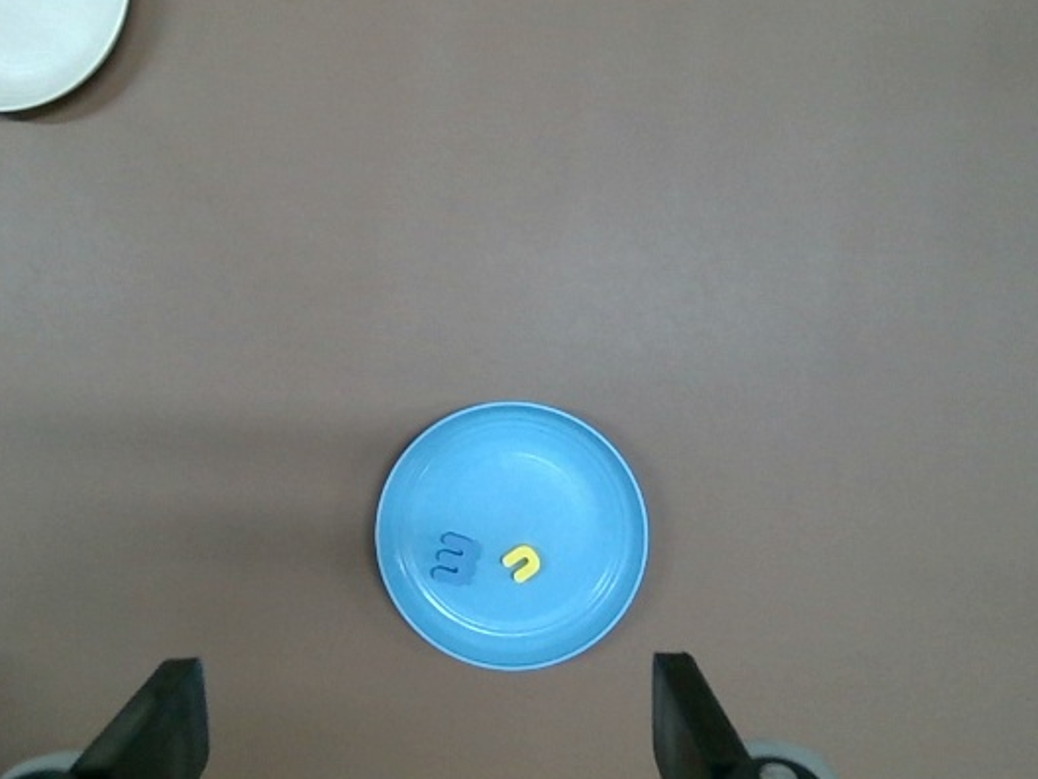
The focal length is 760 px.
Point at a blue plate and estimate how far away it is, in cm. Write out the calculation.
Pixel: (513, 513)
Edge pixels: (377, 536), (646, 536)
Size in the image = 646 - 377 = 269 px
Actual size: about 19.5 cm
Depth = focal length * actual size / size in the image = 760 * 19.5 / 269 = 55.1 cm
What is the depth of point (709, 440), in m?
0.562
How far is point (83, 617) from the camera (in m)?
0.586
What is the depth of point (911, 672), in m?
0.565
